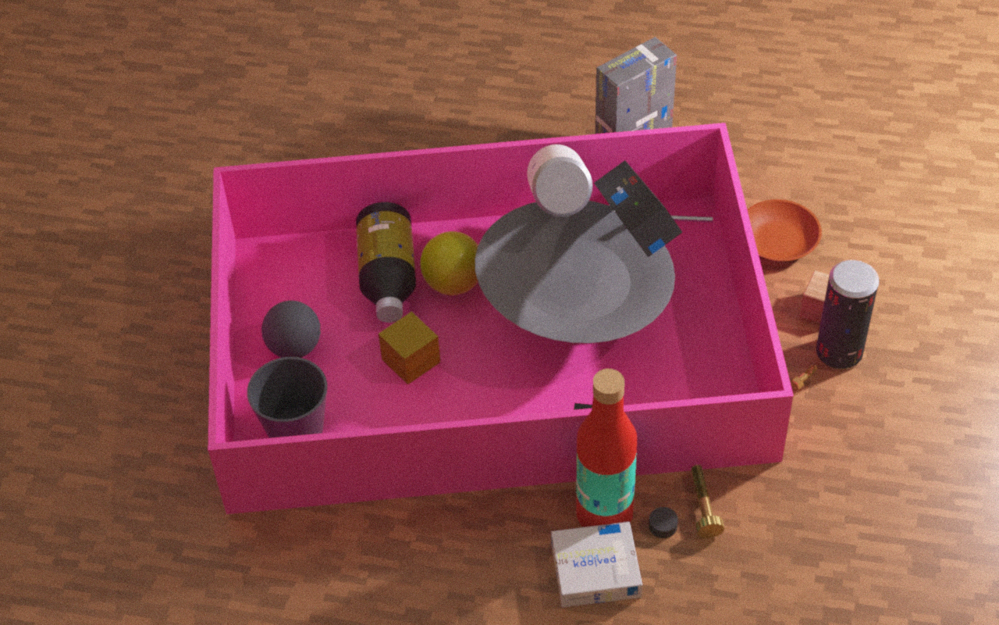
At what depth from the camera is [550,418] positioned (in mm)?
1747

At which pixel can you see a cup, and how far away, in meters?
(289, 397), 1.895 meters

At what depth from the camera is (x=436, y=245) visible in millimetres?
1964

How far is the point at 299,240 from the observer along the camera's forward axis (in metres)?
2.070

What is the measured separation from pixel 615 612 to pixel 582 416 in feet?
0.661

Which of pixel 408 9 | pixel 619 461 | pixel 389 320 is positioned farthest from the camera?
pixel 408 9

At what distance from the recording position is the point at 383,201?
2047 mm

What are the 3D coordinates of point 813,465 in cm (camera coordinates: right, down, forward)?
(33.9, 16.5, 184.5)

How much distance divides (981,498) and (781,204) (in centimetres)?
44.6

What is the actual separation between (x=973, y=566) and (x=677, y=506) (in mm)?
309

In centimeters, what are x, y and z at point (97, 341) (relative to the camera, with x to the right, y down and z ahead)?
(-46.6, 3.4, 198.4)

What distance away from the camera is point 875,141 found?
214.9 cm

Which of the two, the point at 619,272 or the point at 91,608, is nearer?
the point at 91,608

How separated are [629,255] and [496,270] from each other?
6.19 inches

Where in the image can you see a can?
(559, 180)

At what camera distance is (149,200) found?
6.967ft

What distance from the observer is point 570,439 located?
1.780 metres

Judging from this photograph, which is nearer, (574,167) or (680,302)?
(574,167)

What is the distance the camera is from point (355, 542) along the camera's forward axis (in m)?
1.801
